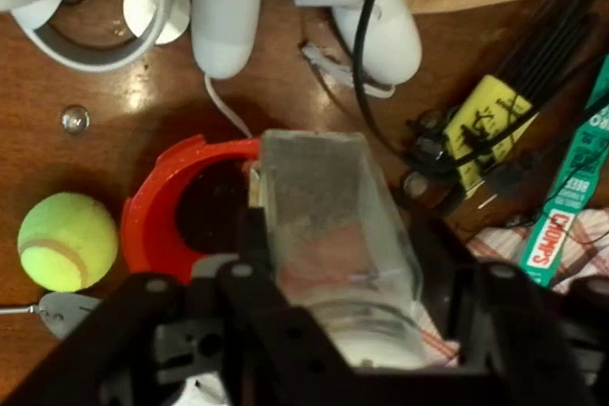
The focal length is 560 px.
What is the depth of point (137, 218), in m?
0.359
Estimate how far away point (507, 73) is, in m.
0.376
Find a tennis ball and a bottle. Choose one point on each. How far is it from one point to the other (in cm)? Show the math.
Tennis ball: pixel (67, 243), depth ≈ 34.1 cm
Bottle: pixel (329, 188), depth ≈ 17.6 cm
Offset in the image plane ≈ 13.5 cm
Depth offset = 34.1 - 17.6 = 16.5 cm
Distance = √(offset in the image plane² + depth offset²) = √(13.5² + 16.5²) = 21.3 cm
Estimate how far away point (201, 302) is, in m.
0.121
